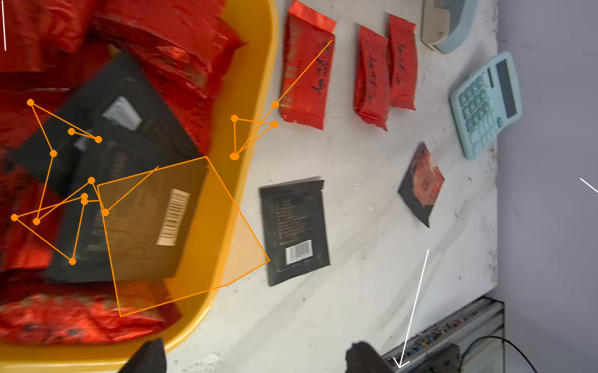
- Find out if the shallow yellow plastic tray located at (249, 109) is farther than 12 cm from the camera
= Yep
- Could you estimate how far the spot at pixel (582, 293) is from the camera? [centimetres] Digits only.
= 57
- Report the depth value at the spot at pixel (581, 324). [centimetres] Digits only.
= 58
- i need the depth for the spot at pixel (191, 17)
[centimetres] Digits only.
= 17
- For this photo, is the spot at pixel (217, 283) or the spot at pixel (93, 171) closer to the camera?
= spot at pixel (93, 171)
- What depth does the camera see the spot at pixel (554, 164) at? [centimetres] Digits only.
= 59
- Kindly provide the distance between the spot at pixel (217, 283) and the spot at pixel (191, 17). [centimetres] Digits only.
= 15
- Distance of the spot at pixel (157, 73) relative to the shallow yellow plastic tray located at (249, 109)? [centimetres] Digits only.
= 7
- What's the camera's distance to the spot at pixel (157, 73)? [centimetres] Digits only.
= 19
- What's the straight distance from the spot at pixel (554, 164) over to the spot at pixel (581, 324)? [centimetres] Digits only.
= 27
